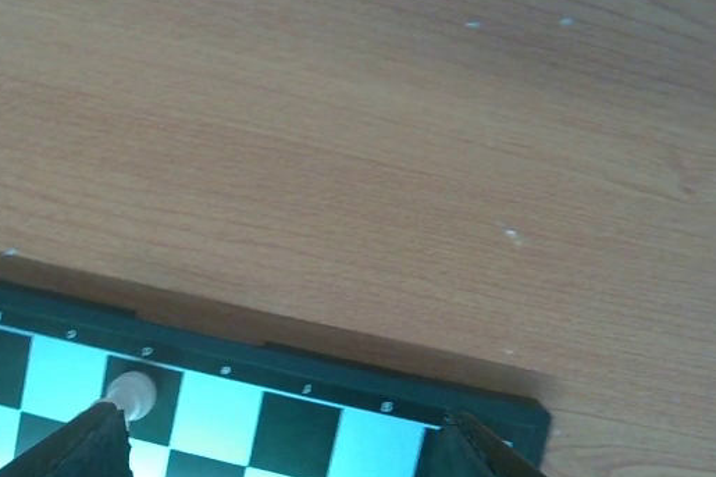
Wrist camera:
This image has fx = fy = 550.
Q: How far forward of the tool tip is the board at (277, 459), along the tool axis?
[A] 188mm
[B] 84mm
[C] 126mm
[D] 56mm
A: B
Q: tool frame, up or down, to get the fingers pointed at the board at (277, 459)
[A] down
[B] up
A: A
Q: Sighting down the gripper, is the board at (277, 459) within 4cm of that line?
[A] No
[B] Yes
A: A
